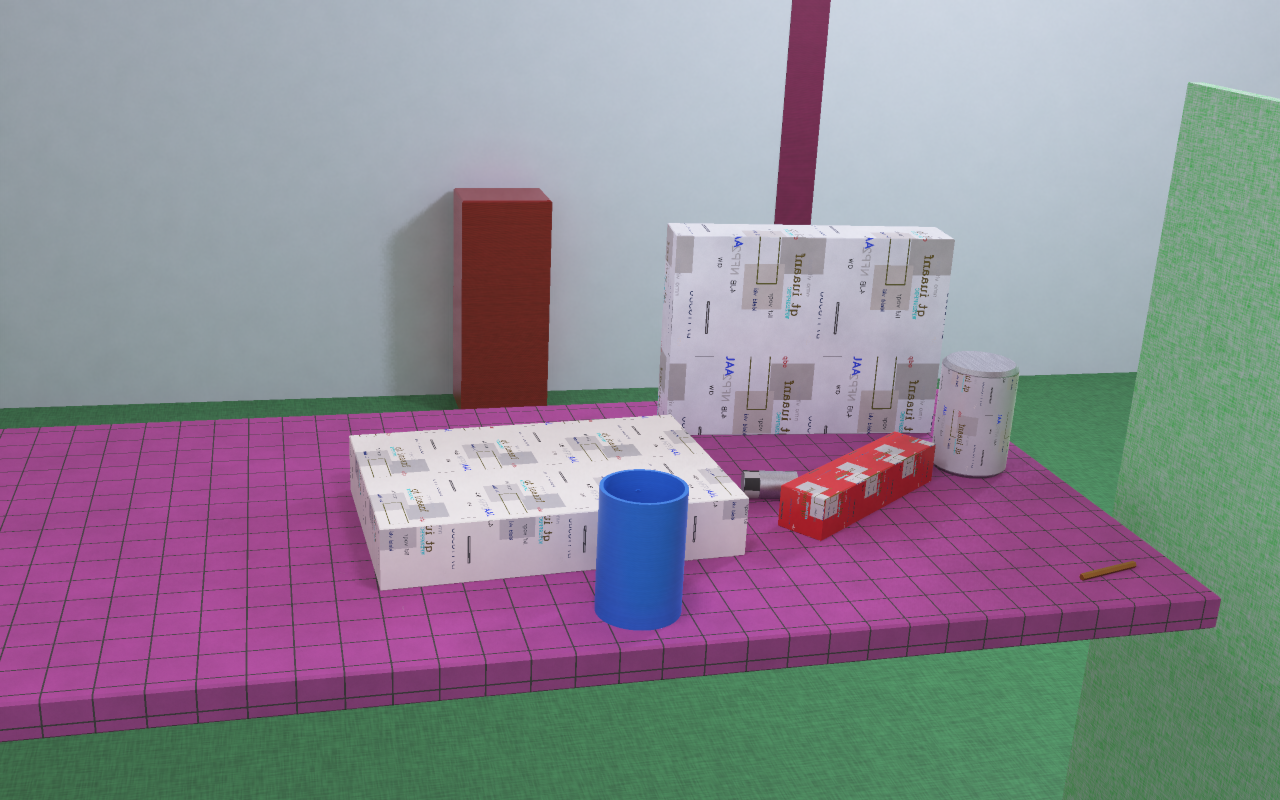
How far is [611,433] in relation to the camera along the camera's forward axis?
1.291 m

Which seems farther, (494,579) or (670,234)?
(670,234)

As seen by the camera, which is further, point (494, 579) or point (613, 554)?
point (494, 579)

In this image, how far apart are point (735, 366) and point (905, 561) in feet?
1.048

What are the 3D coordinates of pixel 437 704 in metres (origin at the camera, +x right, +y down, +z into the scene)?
(-0.332, 0.499, 2.300)

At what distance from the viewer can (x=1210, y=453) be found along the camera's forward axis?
5.162ft

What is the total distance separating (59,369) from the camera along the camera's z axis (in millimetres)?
3466

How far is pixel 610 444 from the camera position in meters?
1.265

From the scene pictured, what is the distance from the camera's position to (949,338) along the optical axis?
4007mm

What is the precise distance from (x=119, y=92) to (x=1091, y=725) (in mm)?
2585

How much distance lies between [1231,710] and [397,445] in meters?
0.975

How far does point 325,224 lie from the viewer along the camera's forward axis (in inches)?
137.59

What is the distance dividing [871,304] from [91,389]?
2.624m

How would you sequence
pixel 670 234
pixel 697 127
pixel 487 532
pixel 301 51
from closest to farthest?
1. pixel 487 532
2. pixel 670 234
3. pixel 301 51
4. pixel 697 127

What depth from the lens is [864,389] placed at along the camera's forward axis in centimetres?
145.6

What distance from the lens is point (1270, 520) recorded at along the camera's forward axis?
1482 millimetres

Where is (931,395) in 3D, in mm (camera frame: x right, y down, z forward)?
(305, -5, 1470)
